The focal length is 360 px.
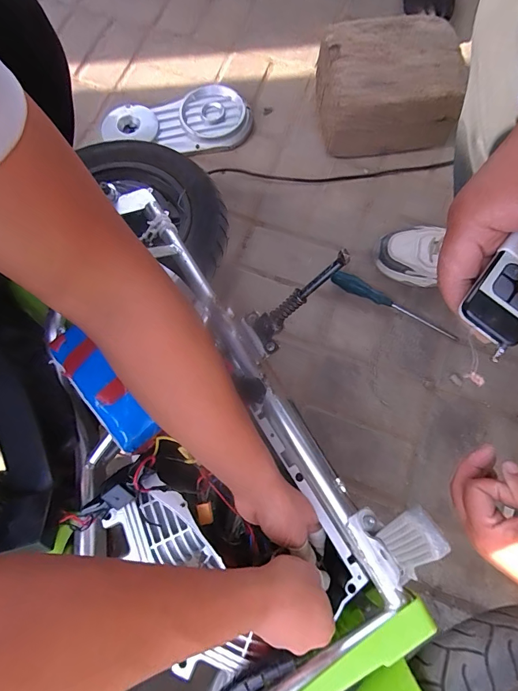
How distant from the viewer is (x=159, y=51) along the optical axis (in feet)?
2.712

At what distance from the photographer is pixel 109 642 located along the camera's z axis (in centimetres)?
20.6

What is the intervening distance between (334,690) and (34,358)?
46.8 centimetres

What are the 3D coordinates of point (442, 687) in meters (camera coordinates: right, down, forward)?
(0.176, 0.328, 0.349)

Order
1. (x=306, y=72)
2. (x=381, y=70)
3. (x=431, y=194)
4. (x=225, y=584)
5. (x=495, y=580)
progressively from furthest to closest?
(x=306, y=72), (x=431, y=194), (x=381, y=70), (x=495, y=580), (x=225, y=584)

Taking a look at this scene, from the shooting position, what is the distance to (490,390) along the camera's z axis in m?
0.613

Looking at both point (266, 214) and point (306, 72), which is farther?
point (306, 72)

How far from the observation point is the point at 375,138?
0.693 m

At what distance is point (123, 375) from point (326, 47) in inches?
27.81

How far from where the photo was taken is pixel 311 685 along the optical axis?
1.096 feet

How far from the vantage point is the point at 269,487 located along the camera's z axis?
0.355 metres

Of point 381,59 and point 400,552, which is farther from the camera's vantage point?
point 381,59

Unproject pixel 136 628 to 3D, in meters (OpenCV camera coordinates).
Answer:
(-0.074, 0.171, 0.220)

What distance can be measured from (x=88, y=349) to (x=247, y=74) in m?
0.757

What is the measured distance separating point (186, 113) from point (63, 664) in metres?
0.854

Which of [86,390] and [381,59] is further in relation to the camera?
[381,59]

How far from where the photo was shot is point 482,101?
36.7 centimetres

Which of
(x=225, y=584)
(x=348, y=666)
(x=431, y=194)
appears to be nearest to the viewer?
(x=225, y=584)

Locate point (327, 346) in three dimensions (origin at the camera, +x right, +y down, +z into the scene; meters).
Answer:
(0.122, 0.002, 0.643)

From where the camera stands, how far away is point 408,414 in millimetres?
605

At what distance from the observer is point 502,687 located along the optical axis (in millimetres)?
337

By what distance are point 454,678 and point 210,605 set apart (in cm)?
27.4

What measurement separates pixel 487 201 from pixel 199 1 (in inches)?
41.27
